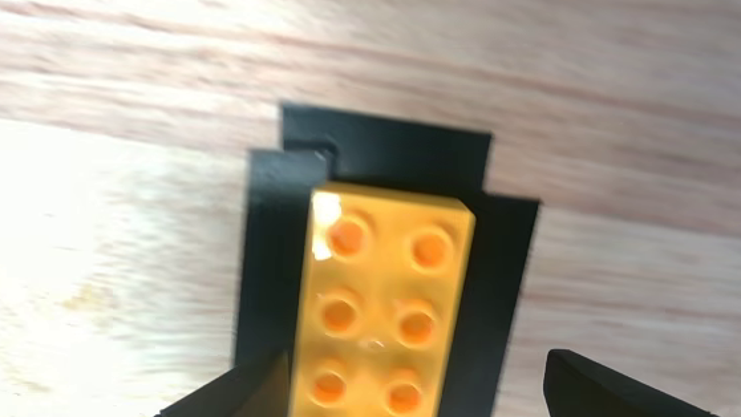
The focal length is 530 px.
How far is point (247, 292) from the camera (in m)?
0.134
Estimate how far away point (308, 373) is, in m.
0.114
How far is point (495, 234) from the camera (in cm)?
12.8
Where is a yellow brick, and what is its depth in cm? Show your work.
Pixel: (387, 251)
Edge pixels: (298, 323), (449, 344)
Apparent size = √((449 − 298)² + (344 − 323)²) = 152 px
Actual size ≈ 3.3 cm
Depth = focal length × actual size / apparent size = 530 × 3.3 / 152 = 11.5 cm
